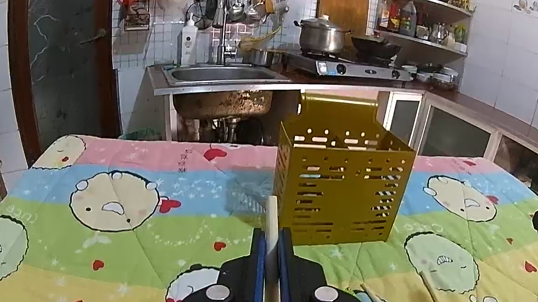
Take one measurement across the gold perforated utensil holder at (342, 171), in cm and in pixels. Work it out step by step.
Physical size ≈ 18.0 cm
Edges: (336, 242), (352, 97)
Size in the image = √((352 - 336)² + (242 - 97)²) = 146 px
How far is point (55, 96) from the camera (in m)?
1.226
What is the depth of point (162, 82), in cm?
102.0
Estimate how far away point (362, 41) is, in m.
1.503
